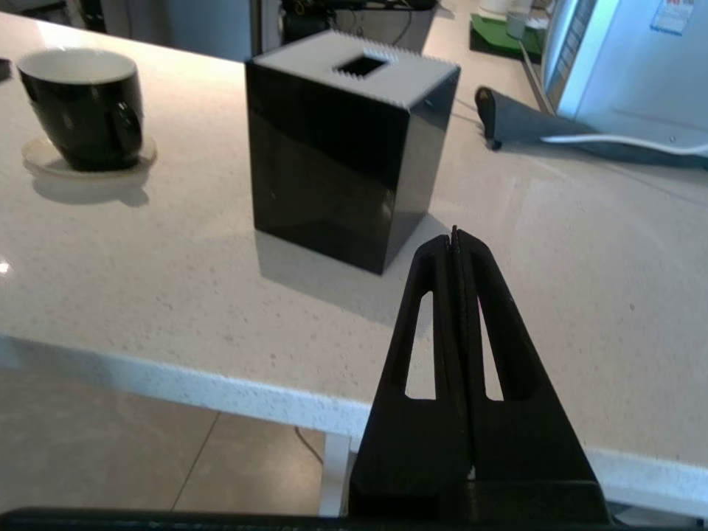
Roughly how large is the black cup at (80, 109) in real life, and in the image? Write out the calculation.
Real size ≈ 11.6 cm
Opposite edges: (75, 48), (86, 171)
Apparent size = √((86 − 75)² + (171 − 48)²) = 123 px
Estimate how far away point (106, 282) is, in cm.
34.9
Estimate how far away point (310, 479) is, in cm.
117.6
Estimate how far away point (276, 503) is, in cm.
112.4
